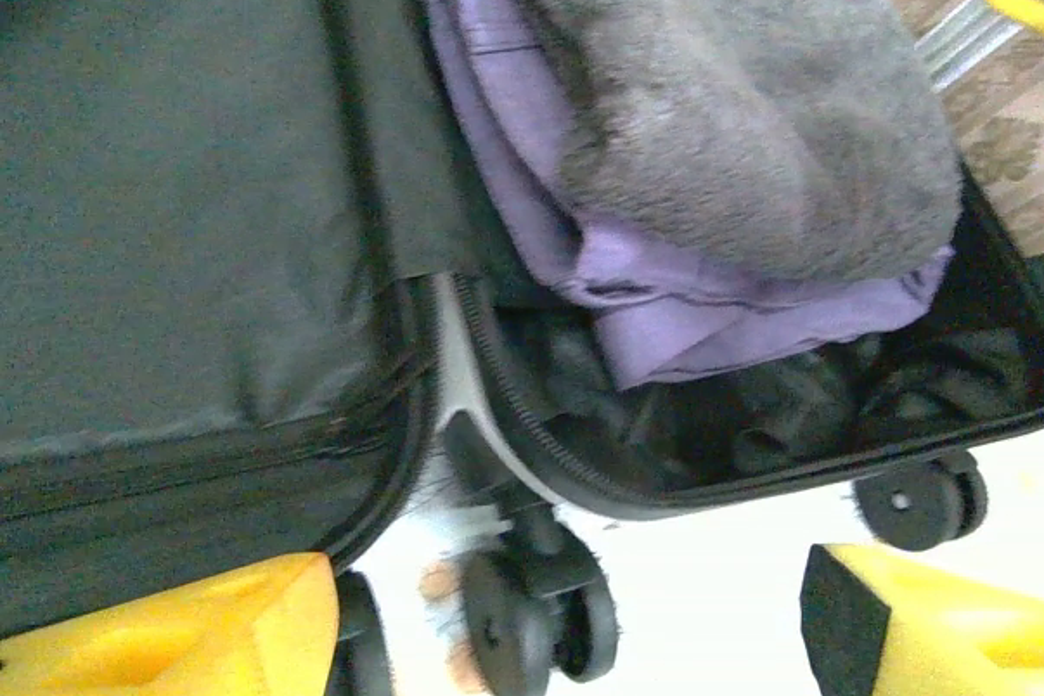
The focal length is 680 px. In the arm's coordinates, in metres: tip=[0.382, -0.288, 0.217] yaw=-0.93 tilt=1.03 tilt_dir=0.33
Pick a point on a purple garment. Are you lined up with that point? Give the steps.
Purple garment: pixel (693, 309)
Spot straight below the gripper: (362, 650)
Offset right in the picture ≈ 0.122 m
Offset up in the picture ≈ 0.140 m
Picture right, in the arm's axes = (cos(yaw), sin(yaw)) = (cos(-0.93), sin(-0.93)) = (0.598, -0.802)
Picture up, in the arm's axes = (-sin(yaw), cos(yaw)) = (0.802, 0.598)
Move = offset right × picture right + offset up × picture up = 0.122 × (0.598, -0.802) + 0.140 × (0.802, 0.598) = (0.185, -0.014) m
Goal = tip + move = (0.382, -0.288) + (0.185, -0.014) = (0.567, -0.302) m
Length of the move = √(0.185² + (-0.014)²) = 0.186 m
Lined up (within 0.02 m)? 0.186 ≥ 0.02, so no
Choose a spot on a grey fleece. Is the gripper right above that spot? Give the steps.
Grey fleece: pixel (745, 92)
Spot straight below the gripper: (362, 650)
Offset right in the picture ≈ 0.098 m
Offset up in the picture ≈ 0.189 m
Picture right, in the arm's axes = (cos(yaw), sin(yaw)) = (cos(-0.93), sin(-0.93)) = (0.598, -0.802)
Picture up, in the arm's axes = (-sin(yaw), cos(yaw)) = (0.802, 0.598)
Move = offset right × picture right + offset up × picture up = 0.098 × (0.598, -0.802) + 0.189 × (0.802, 0.598) = (0.210, 0.034) m
Goal = tip + move = (0.382, -0.288) + (0.210, 0.034) = (0.592, -0.254) m
Length of the move = √(0.210² + 0.034²) = 0.213 m
Lined up (within 0.02 m)? 0.213 ≥ 0.02, so no
